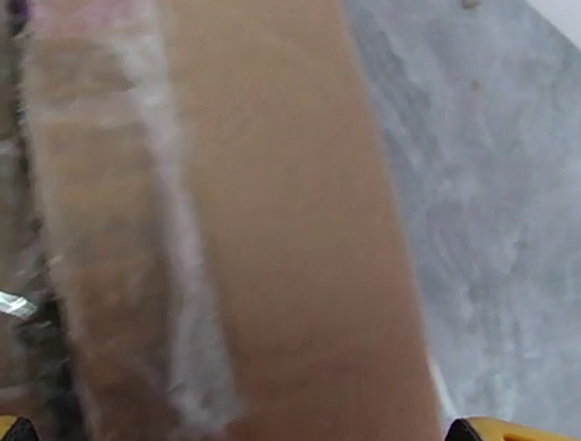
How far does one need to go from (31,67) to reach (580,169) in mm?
359

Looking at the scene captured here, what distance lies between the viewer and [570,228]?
34.8 centimetres

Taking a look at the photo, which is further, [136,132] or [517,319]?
[517,319]

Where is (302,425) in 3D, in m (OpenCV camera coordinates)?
(0.003, 0.036, 0.100)

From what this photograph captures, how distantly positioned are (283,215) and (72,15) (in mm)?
53

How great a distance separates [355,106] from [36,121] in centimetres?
6.0

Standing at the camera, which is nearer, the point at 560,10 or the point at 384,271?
the point at 384,271

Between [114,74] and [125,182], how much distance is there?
2.0 cm

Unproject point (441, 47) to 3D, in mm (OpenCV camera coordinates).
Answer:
(91, -100, 329)

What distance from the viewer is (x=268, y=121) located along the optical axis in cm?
10.6

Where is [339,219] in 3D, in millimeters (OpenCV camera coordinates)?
(9, 0, 108)

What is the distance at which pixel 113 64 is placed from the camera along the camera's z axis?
0.099 meters

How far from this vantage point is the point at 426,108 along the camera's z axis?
1.044 ft

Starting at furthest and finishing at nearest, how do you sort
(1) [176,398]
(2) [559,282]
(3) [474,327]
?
(2) [559,282] → (3) [474,327] → (1) [176,398]

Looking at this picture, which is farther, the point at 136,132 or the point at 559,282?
the point at 559,282

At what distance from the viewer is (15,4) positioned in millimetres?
96

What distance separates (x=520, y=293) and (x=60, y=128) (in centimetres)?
29.6

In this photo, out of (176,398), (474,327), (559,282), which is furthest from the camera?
(559,282)

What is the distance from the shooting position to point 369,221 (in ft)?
0.361

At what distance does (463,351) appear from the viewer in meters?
0.306

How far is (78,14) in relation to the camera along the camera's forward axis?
0.098 m

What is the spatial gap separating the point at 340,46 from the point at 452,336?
0.229m

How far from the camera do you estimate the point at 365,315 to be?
10.8cm
